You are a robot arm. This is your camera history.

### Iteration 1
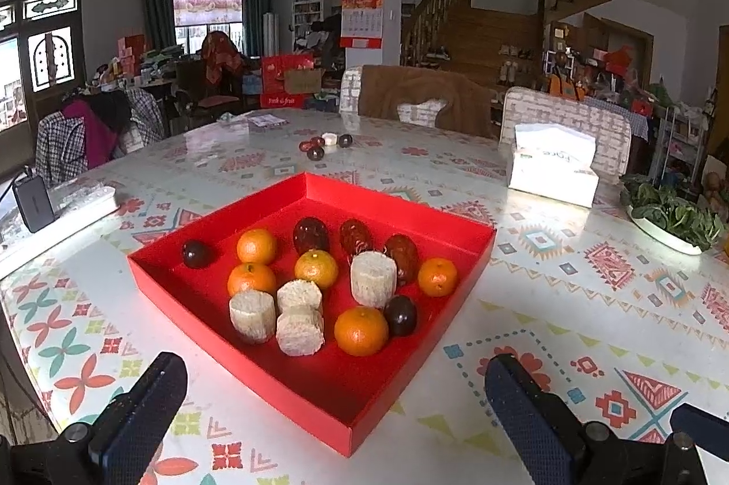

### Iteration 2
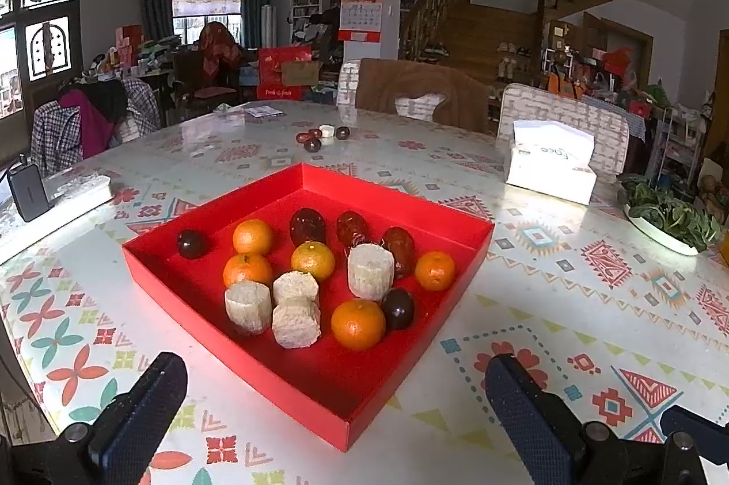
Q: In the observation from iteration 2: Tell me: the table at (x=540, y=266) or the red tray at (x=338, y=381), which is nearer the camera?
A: The red tray
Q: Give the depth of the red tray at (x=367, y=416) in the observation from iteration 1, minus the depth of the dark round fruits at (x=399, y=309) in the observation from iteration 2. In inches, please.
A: -2.6 inches
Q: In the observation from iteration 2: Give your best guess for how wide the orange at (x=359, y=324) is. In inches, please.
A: 1.3 inches
